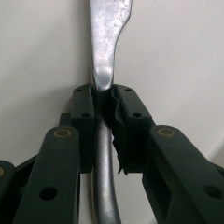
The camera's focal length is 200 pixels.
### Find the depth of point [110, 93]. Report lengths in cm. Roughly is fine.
The depth is 10 centimeters.

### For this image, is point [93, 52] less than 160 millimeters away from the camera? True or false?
True

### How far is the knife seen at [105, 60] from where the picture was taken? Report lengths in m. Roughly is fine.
Somewhere near 0.10 meters.

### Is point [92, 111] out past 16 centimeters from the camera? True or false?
False

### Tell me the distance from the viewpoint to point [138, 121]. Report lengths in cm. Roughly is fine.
About 8 centimeters from the camera.

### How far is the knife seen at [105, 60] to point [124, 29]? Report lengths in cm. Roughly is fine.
Roughly 2 centimeters in a straight line.

